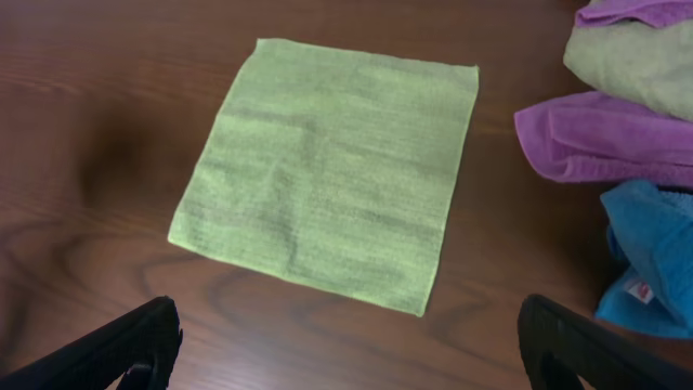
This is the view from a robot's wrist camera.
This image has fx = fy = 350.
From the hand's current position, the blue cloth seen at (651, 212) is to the right.
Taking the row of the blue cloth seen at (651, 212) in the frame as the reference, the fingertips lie below it.
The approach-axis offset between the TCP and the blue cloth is 176 mm.
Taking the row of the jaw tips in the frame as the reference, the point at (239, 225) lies above it.
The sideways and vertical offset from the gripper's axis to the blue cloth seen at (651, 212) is 244 mm to the right and 58 mm down.
